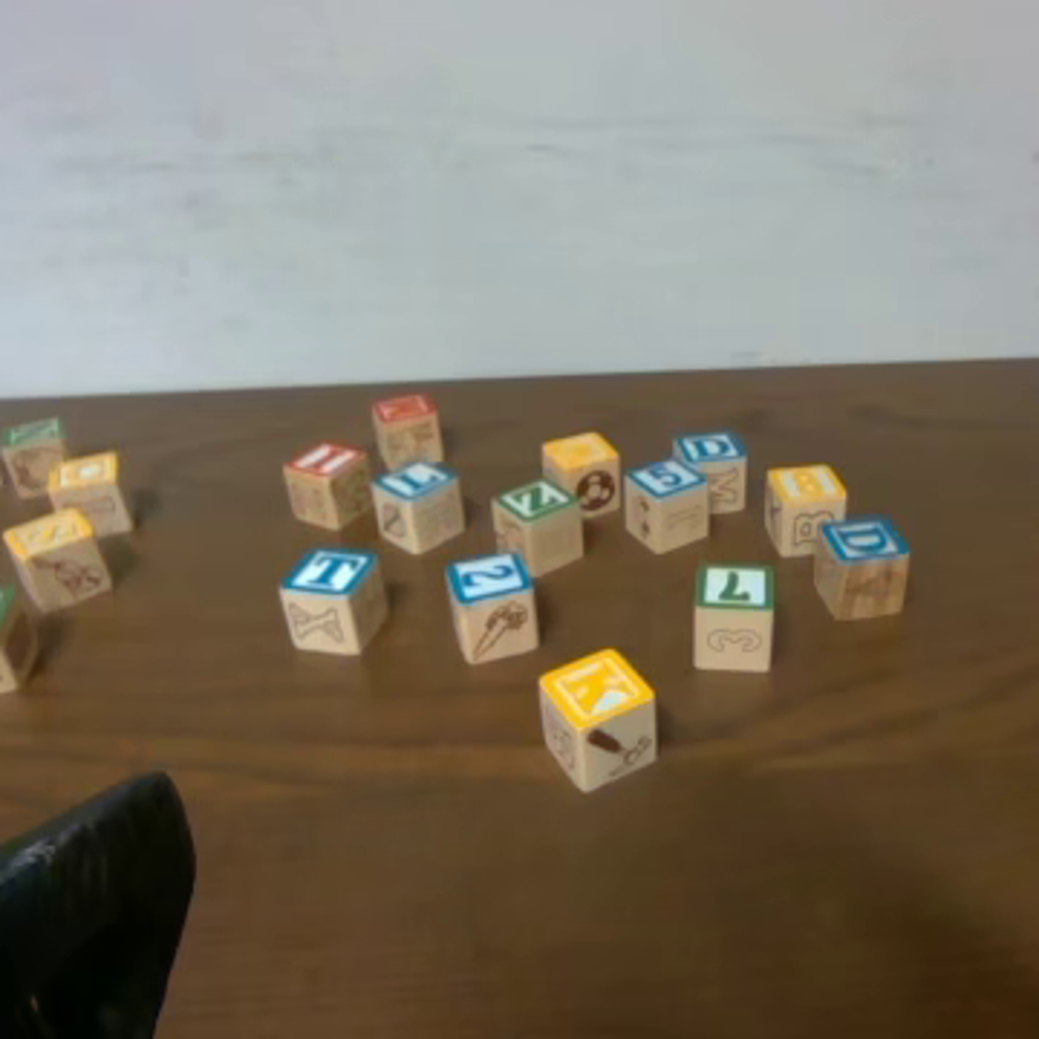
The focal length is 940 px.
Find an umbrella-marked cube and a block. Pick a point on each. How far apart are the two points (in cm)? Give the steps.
Umbrella-marked cube: at (864, 558), depth ≈ 37.8 cm
Block: at (593, 694), depth ≈ 30.8 cm
Gap in the image plane ≈ 11.3 cm
Depth gap = 37.8 − 30.8 = 7.0 cm
Straight-line distance = √(gap in the image plane² + depth gap²) = √(11.3² + 7.0²) = 13.3 cm
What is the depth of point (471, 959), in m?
0.26
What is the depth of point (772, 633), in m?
0.35
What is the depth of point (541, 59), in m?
0.53
